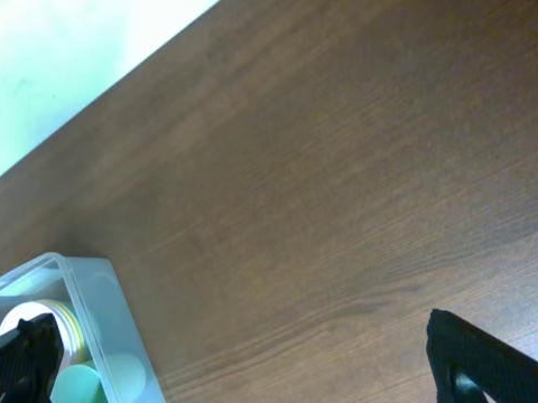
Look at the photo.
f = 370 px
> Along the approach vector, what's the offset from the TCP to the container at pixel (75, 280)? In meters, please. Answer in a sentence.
The fingertips would draw level with the container at pixel (75, 280) after a forward move of 0.254 meters.
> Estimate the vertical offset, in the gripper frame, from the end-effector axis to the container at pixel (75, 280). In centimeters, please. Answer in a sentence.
In the gripper's frame, the vertical correction needed to align with the container at pixel (75, 280) is 17.5 centimeters down.
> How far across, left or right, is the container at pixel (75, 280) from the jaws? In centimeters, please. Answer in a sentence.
The TCP must translate sideways to align with the container at pixel (75, 280), by 17.8 centimeters to the left.
